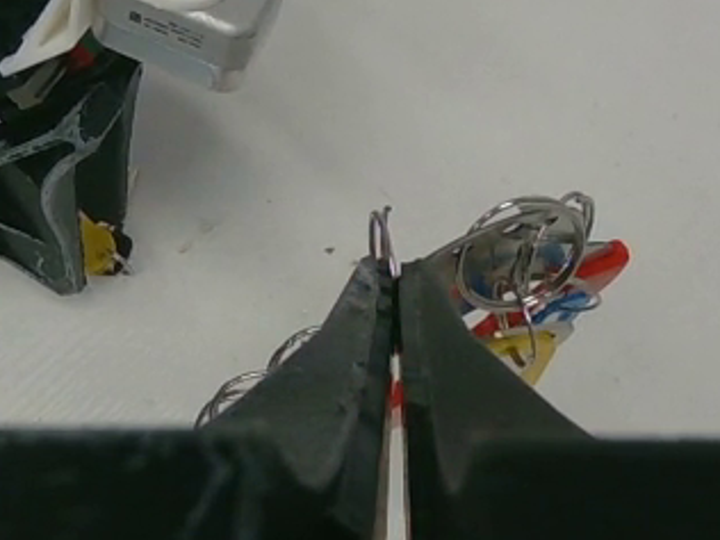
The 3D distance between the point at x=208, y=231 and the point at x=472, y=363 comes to 29.4 centimetres.
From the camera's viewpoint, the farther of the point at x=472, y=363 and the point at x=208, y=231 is the point at x=208, y=231.
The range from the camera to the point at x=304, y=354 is 10.3 centimetres.
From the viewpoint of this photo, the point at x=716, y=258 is 38.5 centimetres away.
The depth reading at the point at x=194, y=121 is 40.3 centimetres.
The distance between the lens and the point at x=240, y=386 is 35.6 centimetres.
